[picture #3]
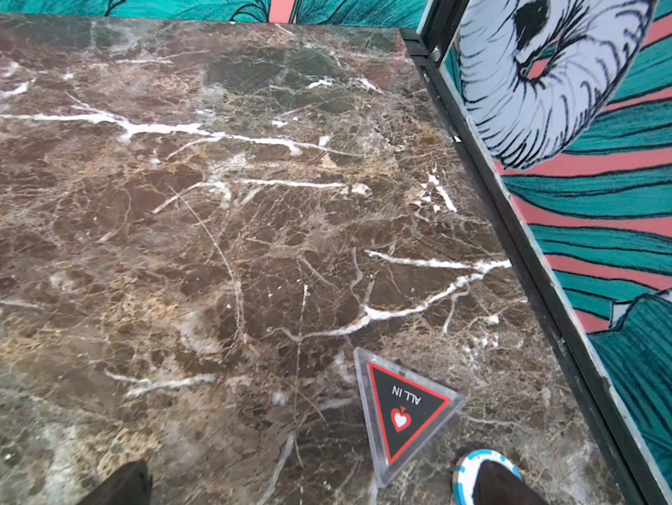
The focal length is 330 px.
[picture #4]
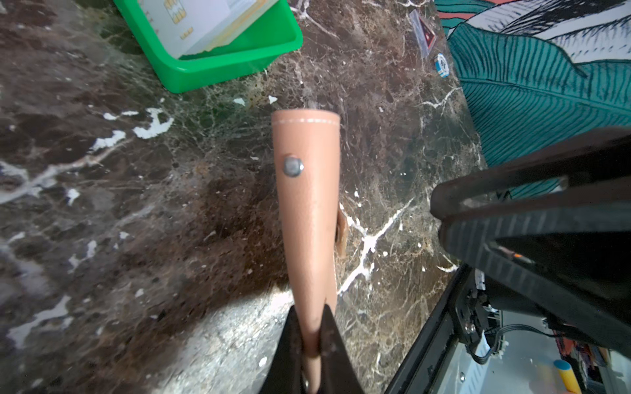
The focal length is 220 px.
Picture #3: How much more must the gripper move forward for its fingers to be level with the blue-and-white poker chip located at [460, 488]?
0.053 metres
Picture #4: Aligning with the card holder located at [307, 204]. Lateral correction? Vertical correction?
0.000 metres to the right and 0.052 metres up
